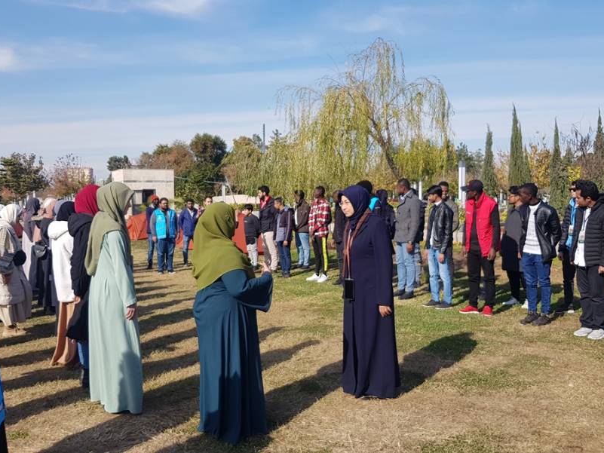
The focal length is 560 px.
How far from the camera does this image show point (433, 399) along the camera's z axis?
5.35 m

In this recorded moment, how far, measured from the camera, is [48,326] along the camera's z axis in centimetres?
862

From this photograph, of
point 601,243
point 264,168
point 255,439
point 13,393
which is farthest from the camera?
point 264,168

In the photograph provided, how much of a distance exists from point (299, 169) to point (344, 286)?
1340 cm

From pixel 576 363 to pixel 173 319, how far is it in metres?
5.94

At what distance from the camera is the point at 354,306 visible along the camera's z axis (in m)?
5.34

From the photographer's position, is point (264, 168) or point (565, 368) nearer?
point (565, 368)

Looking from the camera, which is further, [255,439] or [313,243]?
[313,243]

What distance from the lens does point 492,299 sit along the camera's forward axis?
28.6ft

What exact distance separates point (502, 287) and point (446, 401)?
20.1ft

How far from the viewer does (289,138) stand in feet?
63.6

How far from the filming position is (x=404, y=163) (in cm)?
1730

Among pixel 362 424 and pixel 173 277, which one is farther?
pixel 173 277

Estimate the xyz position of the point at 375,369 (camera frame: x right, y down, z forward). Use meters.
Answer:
(0.70, 1.37, 5.30)

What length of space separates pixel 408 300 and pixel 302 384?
457 centimetres

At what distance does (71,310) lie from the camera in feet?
20.9

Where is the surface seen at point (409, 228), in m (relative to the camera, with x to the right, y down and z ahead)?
(1.92, 0.04, 9.90)

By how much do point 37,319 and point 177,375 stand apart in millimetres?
4160

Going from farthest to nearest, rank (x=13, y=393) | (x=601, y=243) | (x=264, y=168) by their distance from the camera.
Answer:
(x=264, y=168) > (x=601, y=243) > (x=13, y=393)

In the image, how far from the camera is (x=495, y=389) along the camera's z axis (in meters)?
5.57

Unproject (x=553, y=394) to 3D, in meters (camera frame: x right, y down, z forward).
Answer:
(2.45, 1.64, 5.40)

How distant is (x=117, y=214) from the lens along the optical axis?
5.00 meters

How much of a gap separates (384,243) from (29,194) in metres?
35.4
